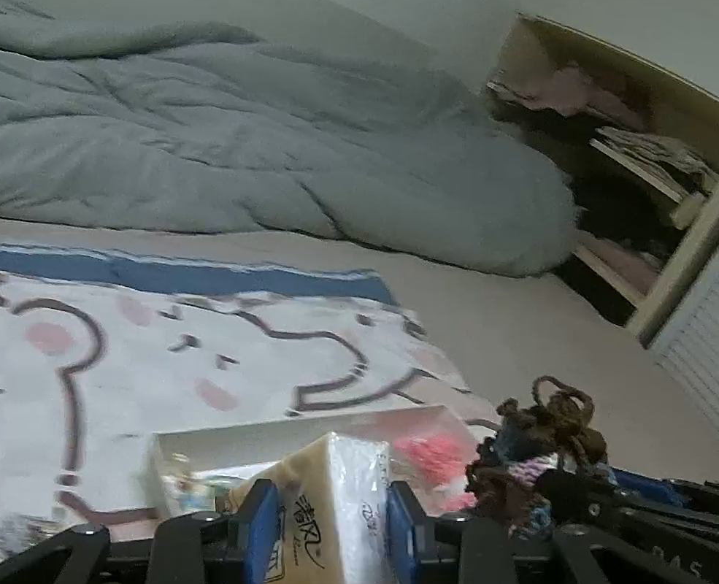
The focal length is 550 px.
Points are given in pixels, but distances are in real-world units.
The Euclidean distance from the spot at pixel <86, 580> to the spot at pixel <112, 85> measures 38in.
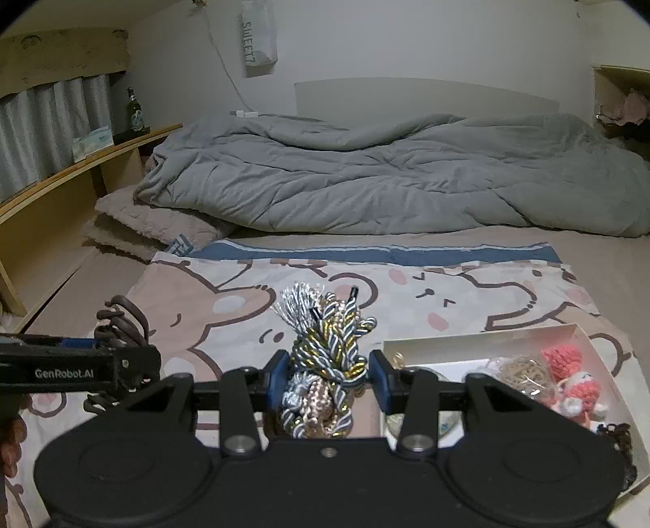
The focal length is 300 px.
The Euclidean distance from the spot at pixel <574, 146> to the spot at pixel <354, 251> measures 39in.
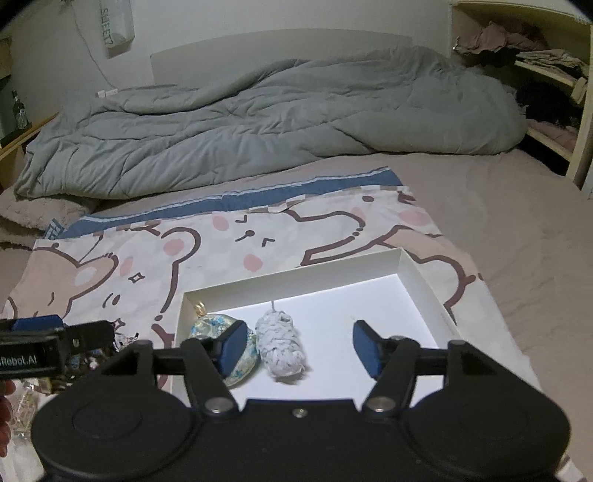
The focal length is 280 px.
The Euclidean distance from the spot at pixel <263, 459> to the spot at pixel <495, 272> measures 20in.
